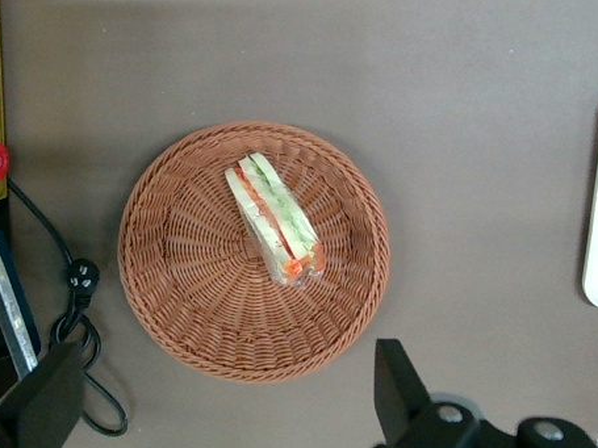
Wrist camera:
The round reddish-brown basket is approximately 29.6 centimetres in width.
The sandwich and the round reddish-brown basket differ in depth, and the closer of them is the sandwich.
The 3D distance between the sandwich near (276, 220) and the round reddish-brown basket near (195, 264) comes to 14.9 centimetres.
